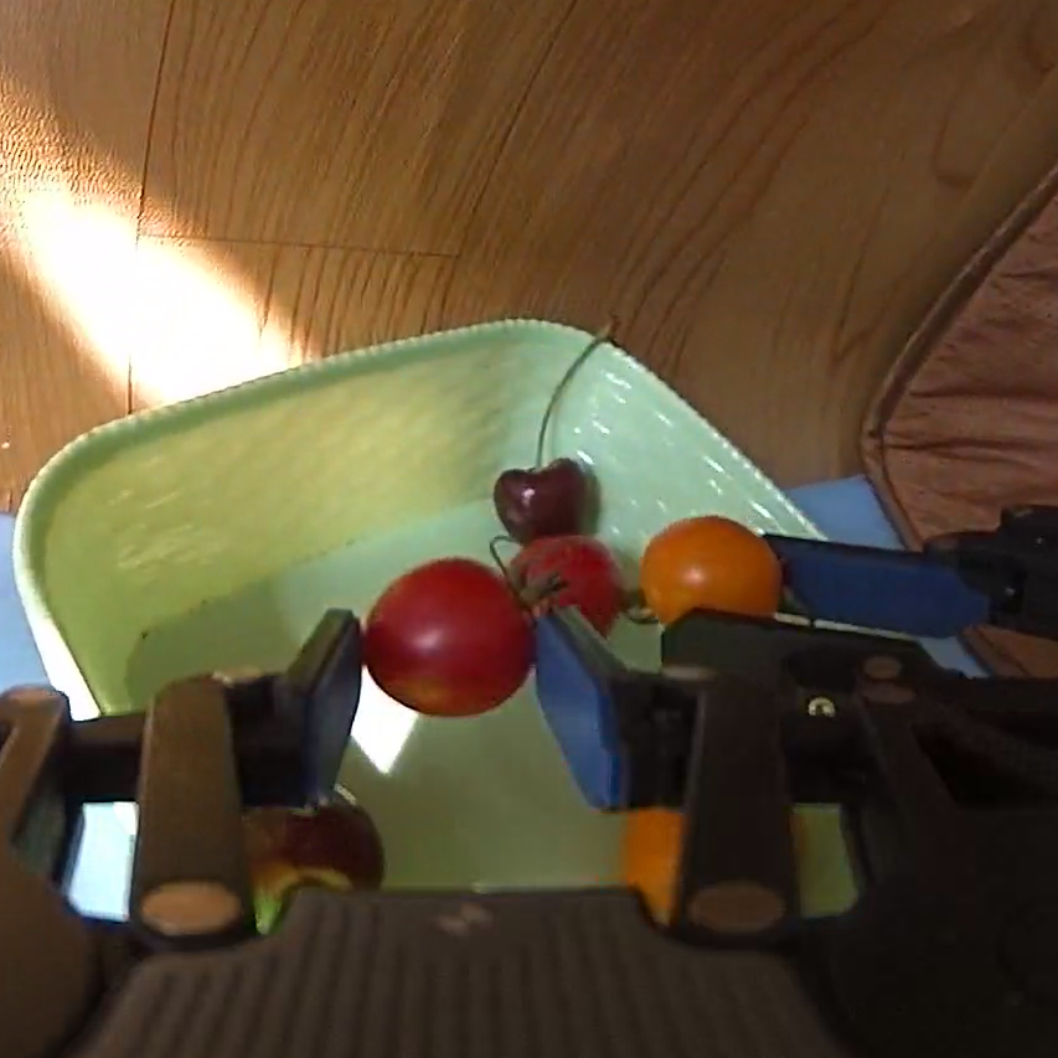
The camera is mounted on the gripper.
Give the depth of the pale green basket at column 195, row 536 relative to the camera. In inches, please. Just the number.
7.9
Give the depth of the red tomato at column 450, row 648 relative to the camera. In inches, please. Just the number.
5.6
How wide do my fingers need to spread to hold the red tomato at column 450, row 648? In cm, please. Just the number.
2.6
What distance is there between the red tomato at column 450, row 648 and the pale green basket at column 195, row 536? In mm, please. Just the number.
84
